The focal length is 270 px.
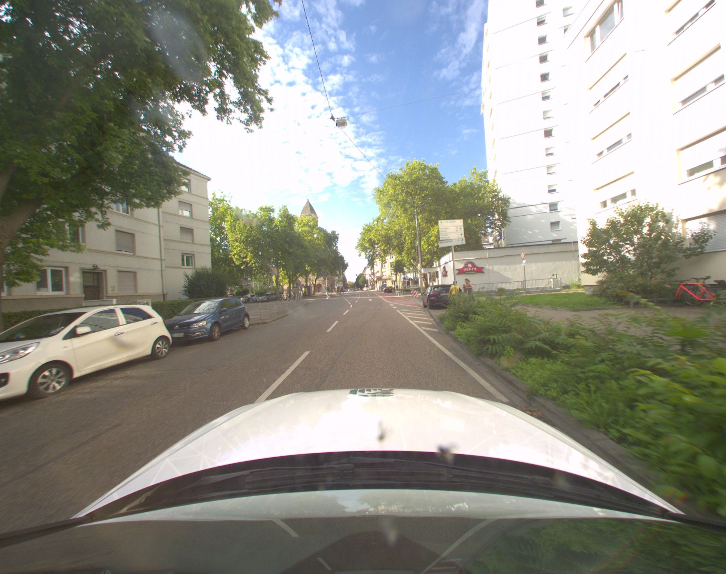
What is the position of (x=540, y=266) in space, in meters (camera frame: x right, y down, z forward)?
(16.58, -1.83, 26.15)

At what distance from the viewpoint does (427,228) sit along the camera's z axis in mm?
35511

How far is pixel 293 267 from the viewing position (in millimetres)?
50890

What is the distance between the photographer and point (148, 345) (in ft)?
21.7

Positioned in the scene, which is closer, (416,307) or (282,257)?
(416,307)

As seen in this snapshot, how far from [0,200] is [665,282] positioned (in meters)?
21.8

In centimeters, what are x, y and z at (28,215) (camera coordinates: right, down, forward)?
(-1011, -204, 807)

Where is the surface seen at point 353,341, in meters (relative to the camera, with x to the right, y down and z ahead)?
(-0.40, 1.55, 7.57)

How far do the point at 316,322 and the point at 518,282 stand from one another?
2191cm

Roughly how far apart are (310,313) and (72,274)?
1491 centimetres

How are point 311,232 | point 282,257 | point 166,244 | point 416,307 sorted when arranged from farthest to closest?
point 311,232
point 282,257
point 166,244
point 416,307

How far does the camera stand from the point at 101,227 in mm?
10363

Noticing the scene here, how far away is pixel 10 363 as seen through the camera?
422 cm

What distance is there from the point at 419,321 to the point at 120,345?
30.9ft

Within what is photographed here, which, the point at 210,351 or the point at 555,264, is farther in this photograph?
the point at 555,264

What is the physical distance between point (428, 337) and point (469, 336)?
177 cm

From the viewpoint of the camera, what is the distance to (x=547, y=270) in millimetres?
26095

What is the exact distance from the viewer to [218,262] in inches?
2106

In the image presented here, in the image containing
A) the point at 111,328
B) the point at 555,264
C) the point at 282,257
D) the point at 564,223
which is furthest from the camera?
the point at 282,257

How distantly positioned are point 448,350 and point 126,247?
25687 millimetres

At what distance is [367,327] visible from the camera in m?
10.1

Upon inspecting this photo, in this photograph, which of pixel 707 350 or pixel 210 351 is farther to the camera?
pixel 210 351

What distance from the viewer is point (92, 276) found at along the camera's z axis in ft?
61.7
